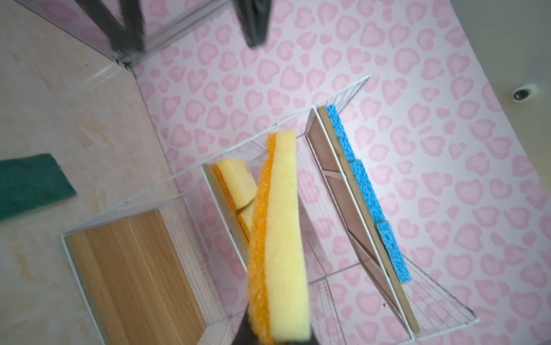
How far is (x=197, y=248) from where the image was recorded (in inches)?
22.24

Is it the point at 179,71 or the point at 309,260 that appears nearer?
the point at 309,260

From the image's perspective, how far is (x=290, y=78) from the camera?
1.970 ft

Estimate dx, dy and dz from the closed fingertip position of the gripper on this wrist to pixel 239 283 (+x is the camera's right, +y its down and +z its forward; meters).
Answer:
(-0.106, 0.270, 0.509)

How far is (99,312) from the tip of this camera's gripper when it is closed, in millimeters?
344

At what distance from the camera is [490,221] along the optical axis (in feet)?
1.75

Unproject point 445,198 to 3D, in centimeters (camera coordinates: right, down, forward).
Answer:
(48.8, 6.7, 54.9)

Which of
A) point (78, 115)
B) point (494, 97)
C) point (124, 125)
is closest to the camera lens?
point (78, 115)

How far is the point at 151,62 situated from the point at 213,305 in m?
0.74

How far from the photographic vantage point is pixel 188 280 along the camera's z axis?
0.49 meters

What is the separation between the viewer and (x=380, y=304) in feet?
1.83

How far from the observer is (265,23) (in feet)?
0.29

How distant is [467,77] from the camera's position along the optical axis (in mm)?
549

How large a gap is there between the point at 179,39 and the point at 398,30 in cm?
68.6

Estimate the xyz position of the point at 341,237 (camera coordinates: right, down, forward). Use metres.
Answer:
(0.202, 0.179, 0.576)

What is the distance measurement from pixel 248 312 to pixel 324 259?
57.3cm

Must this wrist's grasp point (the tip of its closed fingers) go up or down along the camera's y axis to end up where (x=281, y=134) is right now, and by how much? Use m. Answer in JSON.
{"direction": "up", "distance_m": 0.075}

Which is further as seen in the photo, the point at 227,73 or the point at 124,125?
the point at 227,73

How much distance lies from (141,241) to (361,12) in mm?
812

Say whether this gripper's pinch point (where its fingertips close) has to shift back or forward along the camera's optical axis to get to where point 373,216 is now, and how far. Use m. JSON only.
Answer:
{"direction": "forward", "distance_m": 0.149}

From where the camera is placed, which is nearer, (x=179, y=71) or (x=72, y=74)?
(x=72, y=74)

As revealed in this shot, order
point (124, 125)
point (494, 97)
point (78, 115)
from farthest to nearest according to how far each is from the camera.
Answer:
point (494, 97) > point (124, 125) > point (78, 115)

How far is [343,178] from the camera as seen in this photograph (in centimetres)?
24.5

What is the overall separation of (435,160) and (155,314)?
0.77 metres

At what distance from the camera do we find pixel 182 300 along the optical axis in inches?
16.79

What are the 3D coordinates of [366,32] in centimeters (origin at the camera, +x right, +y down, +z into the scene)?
(27.9, -39.6, 57.9)

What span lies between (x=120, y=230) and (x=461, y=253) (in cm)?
83.7
